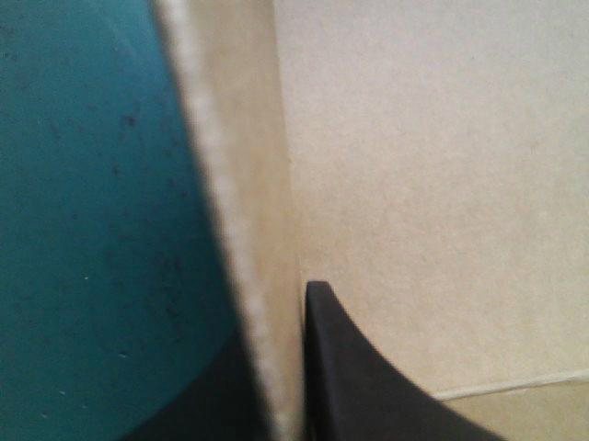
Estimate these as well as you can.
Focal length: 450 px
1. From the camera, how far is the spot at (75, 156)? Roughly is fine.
170 mm
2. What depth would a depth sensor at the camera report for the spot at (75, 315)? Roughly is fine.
182 mm
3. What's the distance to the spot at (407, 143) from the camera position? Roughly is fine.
180 mm
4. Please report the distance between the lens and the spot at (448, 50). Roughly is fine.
173 mm
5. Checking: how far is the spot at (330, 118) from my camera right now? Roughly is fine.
176 mm
